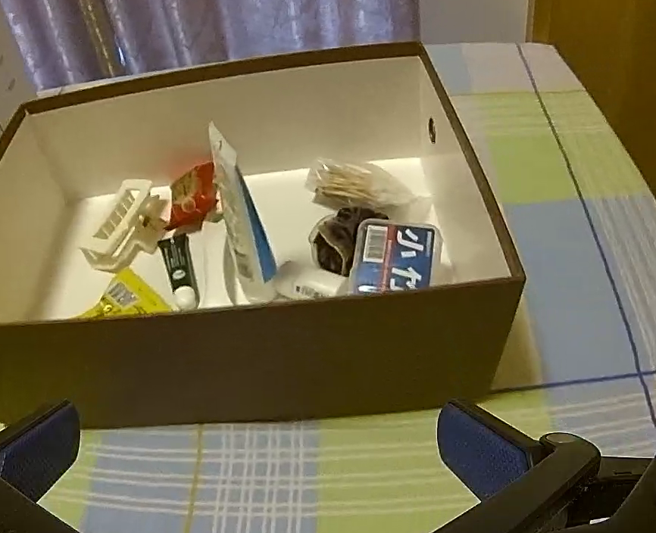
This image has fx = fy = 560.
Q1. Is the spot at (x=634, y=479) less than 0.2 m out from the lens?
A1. yes

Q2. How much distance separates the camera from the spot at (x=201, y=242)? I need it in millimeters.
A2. Estimated at 452 mm.

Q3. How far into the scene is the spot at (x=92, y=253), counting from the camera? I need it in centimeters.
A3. I'd estimate 42.8 cm.

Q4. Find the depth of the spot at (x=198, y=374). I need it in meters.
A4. Roughly 0.298 m.

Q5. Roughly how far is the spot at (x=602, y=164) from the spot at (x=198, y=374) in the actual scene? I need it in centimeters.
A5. That's roughly 41.0 cm.

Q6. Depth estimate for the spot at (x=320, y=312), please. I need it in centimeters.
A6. About 26.2 cm from the camera.

